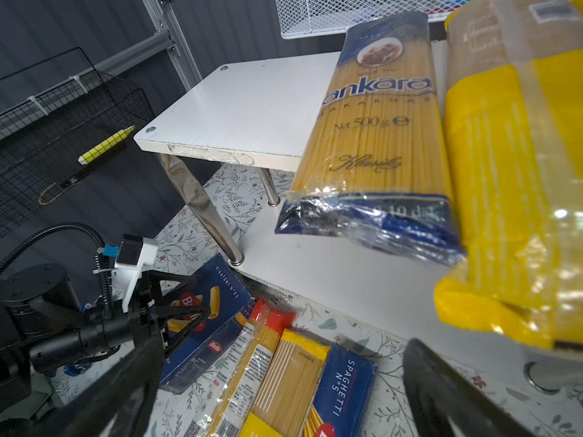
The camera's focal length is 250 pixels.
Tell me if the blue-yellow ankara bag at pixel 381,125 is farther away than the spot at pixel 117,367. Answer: Yes
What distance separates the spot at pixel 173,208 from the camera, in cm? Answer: 80.4 centimetres.
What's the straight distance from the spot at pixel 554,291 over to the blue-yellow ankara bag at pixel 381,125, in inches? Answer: ~4.1 inches
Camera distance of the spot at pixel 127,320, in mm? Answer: 317 millimetres or so.
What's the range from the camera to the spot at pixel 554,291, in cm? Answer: I'd say 8.0 centimetres.
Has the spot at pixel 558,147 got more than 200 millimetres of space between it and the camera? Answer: No
